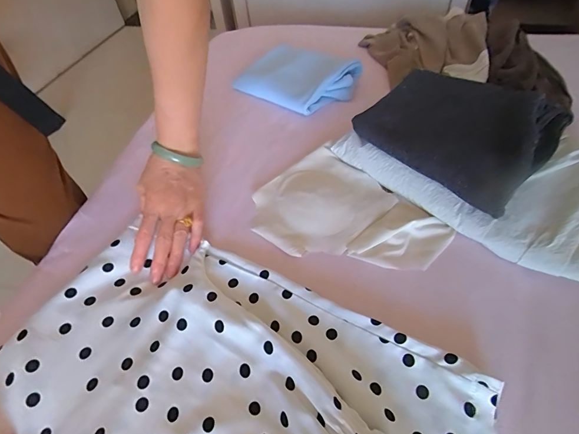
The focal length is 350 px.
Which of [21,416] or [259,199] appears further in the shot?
[259,199]

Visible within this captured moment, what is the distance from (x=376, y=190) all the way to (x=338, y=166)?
0.222 ft

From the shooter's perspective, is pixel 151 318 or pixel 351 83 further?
pixel 351 83

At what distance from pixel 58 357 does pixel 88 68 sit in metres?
1.90

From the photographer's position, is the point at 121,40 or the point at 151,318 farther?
the point at 121,40

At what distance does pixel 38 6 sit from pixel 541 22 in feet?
7.19

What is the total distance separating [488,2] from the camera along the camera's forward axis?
134.9cm

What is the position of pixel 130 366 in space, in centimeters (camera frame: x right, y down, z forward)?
(-16.0, 15.0, 35.8)

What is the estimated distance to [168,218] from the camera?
1.433ft

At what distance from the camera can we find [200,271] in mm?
419

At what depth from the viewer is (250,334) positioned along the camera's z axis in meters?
0.36

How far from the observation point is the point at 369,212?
0.46 metres

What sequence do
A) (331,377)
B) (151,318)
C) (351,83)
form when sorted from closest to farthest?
(331,377), (151,318), (351,83)

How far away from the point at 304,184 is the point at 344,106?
21.4cm

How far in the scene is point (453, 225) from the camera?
433 millimetres

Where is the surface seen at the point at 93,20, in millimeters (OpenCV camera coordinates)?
(-1003, -1007, 1803)

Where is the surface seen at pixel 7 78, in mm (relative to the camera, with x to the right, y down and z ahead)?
(-304, -150, 382)

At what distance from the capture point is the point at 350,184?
493 millimetres

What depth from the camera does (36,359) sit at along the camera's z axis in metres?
0.36

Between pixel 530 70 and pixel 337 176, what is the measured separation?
0.42 meters

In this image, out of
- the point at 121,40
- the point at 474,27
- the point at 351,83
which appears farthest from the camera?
the point at 121,40

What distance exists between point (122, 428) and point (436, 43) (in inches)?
30.16

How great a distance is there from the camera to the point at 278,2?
112.8 centimetres
